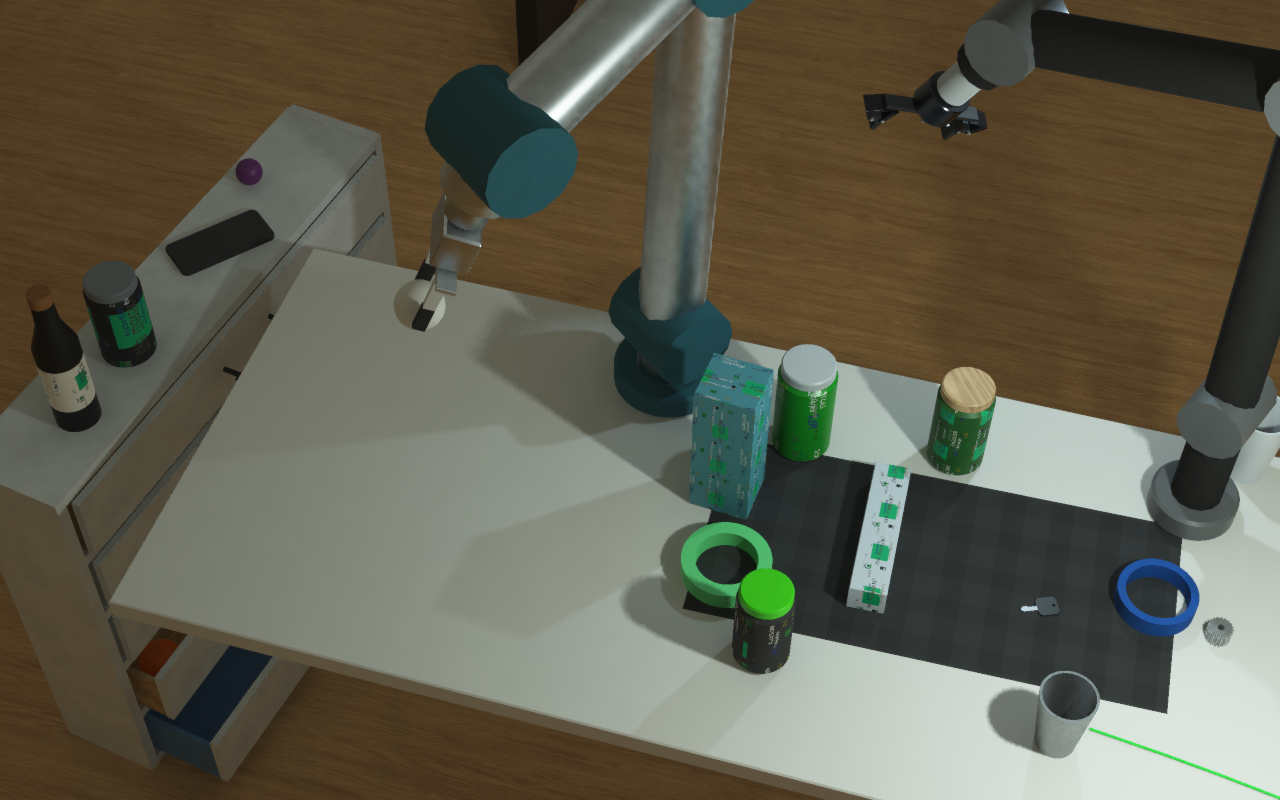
Please estimate how far the spot at (x=962, y=459) lies from the gear located at (x=1219, y=632). Use centimeters. Number only.
37
Please estimate how far the key located at (x=1044, y=607) lies from the ball located at (x=413, y=302). Use centimeters. Number only.
82
Please estimate how far the spot at (x=1168, y=425) lies from the spot at (x=752, y=645). Use centimeters. Number only.
151
Please estimate how far the spot at (x=818, y=419) lies from the spot at (x=704, y=530). Use centimeters. Number only.
20
Please estimate how far the spot at (x=410, y=106) lies from the spot at (x=721, y=321). Use centimeters. Number only.
176
Can you tell how far the key located at (x=1044, y=607) is from the camera (centimeters)? Number only.
222
Camera-to-ball located at (x=413, y=302) range (centimeters)? Number only.
204
